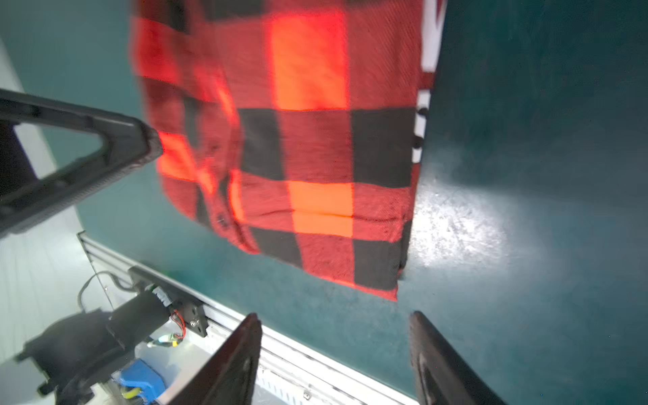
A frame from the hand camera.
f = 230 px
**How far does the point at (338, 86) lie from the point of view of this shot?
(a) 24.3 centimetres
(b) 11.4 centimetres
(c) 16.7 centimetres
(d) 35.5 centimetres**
b

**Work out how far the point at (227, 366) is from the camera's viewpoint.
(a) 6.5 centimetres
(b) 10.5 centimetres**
a

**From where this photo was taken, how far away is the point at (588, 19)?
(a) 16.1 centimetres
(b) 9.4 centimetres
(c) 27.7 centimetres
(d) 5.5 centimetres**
b

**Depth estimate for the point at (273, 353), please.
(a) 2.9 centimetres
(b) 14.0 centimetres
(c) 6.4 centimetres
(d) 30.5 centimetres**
d

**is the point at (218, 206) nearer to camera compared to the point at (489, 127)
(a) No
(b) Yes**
a

